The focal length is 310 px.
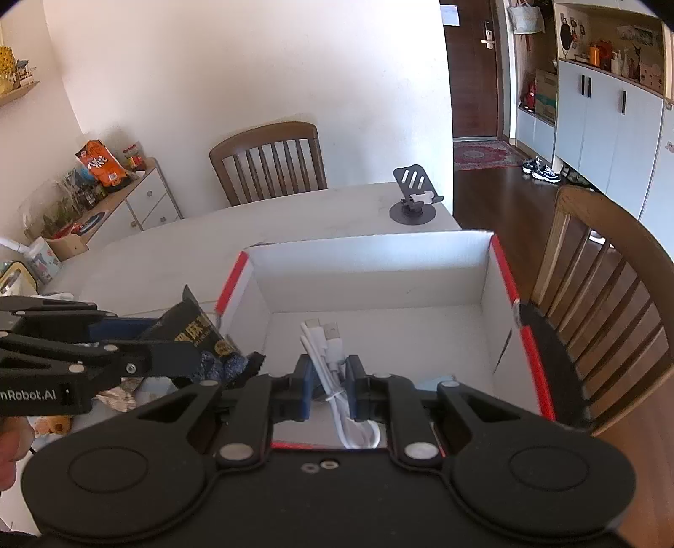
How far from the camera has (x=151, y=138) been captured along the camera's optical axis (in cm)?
111.5

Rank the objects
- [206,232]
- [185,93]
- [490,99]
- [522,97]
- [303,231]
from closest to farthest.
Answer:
[303,231] → [206,232] → [185,93] → [522,97] → [490,99]

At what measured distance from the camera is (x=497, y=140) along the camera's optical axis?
251.3 centimetres

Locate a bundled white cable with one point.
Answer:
(327, 350)

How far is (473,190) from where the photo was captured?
6.404 feet

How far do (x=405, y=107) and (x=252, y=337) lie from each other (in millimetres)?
1135

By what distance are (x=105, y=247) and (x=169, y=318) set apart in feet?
2.65

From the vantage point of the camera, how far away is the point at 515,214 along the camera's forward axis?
169.3 centimetres

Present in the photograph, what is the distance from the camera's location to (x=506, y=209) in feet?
5.72

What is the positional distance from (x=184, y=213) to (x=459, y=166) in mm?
2019

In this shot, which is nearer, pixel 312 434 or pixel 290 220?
pixel 312 434

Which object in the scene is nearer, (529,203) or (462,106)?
(529,203)

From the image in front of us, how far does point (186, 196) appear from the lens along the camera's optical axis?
1338 mm

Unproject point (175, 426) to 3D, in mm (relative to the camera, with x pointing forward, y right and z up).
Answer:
(61, -35, -32)

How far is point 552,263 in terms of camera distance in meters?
0.62

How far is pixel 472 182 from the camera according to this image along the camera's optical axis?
202.6 cm

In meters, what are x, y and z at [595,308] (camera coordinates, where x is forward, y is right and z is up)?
(0.502, 0.580, -0.043)

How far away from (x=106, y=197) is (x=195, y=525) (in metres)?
1.45
